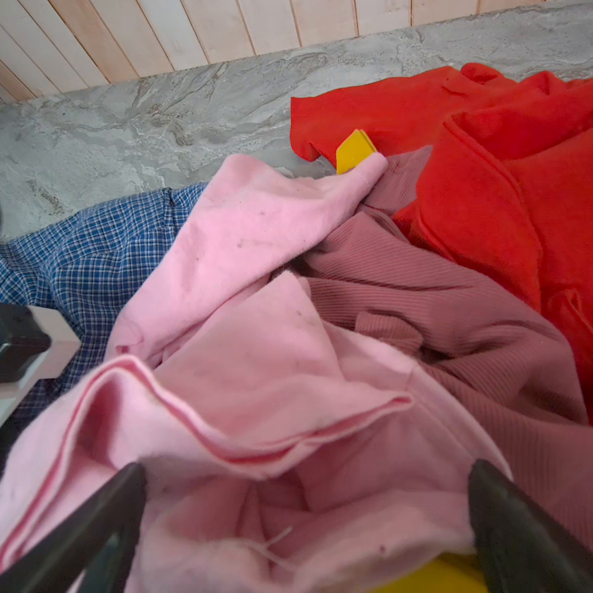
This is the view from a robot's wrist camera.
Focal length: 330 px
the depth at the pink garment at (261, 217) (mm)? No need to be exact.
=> approximately 187 mm
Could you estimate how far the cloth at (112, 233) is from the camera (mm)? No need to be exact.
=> approximately 250 mm
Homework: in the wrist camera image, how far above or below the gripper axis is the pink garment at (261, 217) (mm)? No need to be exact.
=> 38 mm up
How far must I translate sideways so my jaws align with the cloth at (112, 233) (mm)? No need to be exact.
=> 142 mm to the left
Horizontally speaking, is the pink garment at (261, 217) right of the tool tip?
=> no
